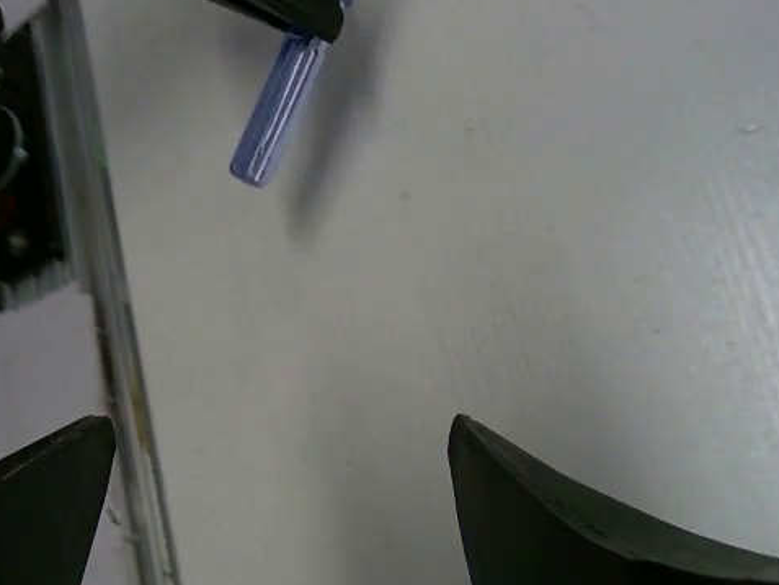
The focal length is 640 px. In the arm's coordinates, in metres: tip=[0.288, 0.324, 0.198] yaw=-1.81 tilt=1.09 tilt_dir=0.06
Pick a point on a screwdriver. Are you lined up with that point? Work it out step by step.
Screwdriver: at (301, 54)
Spot straight below the gripper: (481, 439)
Error right in the picture ≈ -0.058 m
Error up in the picture ≈ 0.173 m
Picture right, in the arm's axes = (cos(yaw), sin(yaw)) = (cos(-1.81), sin(-1.81)) = (-0.237, -0.972)
Picture up, in the arm's axes = (-sin(yaw), cos(yaw)) = (0.972, -0.237)
Move = error right · picture right + error up · picture up = -0.058 · (-0.237, -0.972) + 0.173 · (0.972, -0.237) = (0.182, 0.015) m
New position = tip + move = (0.288, 0.324) + (0.182, 0.015) = (0.470, 0.339) m
Distance to move = √(0.182² + 0.015²) = 0.183 m
Lined up (within 0.02 m)? 0.183 ≥ 0.02, so no
